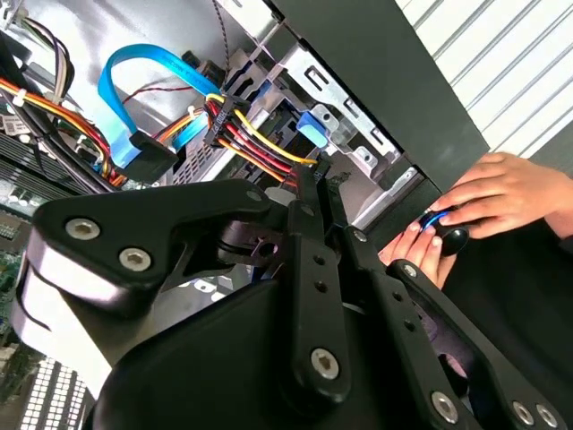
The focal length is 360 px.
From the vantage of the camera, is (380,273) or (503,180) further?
(503,180)

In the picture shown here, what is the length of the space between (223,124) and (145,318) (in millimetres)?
103

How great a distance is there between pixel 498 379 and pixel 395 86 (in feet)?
0.403

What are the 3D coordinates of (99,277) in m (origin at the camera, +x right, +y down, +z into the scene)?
(-0.034, 0.012, 0.064)

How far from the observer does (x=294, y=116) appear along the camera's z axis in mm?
177

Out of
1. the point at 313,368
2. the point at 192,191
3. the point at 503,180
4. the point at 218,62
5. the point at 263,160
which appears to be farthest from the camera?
the point at 503,180

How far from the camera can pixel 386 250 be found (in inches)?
18.16

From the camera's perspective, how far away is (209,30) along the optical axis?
11.00 inches

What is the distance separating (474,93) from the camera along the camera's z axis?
1.239 ft

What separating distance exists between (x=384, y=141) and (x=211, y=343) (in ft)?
0.470

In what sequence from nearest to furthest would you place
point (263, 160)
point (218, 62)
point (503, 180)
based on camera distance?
point (263, 160), point (218, 62), point (503, 180)

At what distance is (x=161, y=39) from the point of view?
275 millimetres

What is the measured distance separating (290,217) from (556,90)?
1.466ft

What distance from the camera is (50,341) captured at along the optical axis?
2.96 inches

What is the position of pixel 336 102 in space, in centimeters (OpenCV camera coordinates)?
(2.3, -5.0, 16.0)

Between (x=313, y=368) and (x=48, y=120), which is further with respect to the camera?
(x=48, y=120)

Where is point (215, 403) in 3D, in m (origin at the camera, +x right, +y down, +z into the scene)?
(-0.011, 0.030, 0.056)

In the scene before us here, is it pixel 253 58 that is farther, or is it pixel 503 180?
pixel 503 180

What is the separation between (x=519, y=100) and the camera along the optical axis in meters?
0.397

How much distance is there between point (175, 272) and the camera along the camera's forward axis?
0.310 ft

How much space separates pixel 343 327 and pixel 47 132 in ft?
0.743

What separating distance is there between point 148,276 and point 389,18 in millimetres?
135

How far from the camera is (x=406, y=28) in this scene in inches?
5.72
